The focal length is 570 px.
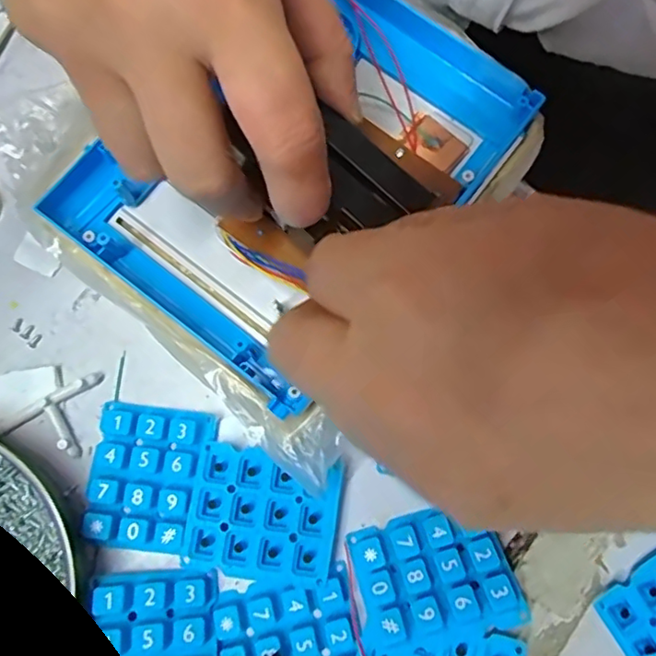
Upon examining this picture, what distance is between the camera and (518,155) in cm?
23.0

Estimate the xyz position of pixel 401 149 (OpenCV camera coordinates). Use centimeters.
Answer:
(3.0, -7.2, 23.1)

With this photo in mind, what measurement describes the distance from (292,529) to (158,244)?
13.0 centimetres

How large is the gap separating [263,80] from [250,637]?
0.21 m

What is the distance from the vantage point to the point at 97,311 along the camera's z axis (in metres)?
0.26

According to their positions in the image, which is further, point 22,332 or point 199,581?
point 22,332

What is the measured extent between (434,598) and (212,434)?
110 mm

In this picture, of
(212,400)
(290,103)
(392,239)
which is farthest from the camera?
(212,400)

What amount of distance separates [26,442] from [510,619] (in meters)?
0.21

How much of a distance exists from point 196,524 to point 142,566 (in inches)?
1.28

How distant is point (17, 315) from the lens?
26.0 centimetres

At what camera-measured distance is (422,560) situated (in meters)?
0.23

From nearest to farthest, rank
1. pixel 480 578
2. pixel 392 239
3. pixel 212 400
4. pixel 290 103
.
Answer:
1. pixel 392 239
2. pixel 290 103
3. pixel 480 578
4. pixel 212 400

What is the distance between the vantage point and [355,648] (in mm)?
224

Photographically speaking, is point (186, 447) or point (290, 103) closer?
point (290, 103)

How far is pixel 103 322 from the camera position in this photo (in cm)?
26.0

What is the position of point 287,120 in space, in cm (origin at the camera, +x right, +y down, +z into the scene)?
(-1.1, -5.5, 15.0)

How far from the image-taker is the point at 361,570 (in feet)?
0.76

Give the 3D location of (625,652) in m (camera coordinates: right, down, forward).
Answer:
(0.112, 0.123, 0.215)

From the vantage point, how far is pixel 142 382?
0.26m

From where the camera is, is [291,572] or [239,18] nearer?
[239,18]

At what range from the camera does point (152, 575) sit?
23.2 cm

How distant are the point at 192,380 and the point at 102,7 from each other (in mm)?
153
